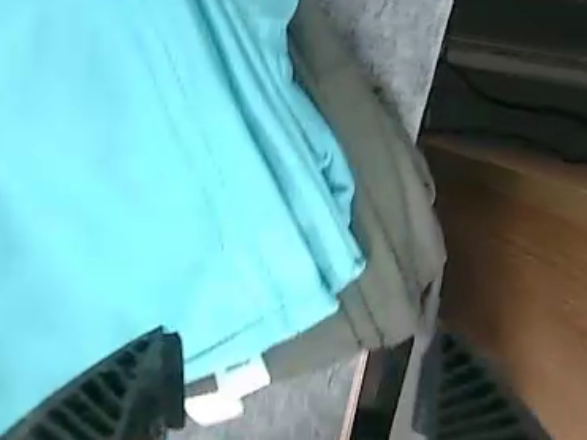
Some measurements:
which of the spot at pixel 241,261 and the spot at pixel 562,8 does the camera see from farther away spot at pixel 562,8
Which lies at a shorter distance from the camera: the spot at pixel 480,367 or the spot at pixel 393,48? spot at pixel 480,367
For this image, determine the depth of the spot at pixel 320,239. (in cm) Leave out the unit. 21
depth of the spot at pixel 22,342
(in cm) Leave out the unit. 22
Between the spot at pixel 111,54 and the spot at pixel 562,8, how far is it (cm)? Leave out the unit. 98
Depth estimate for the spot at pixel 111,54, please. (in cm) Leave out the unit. 21
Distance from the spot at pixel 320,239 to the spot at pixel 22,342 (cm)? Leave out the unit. 10
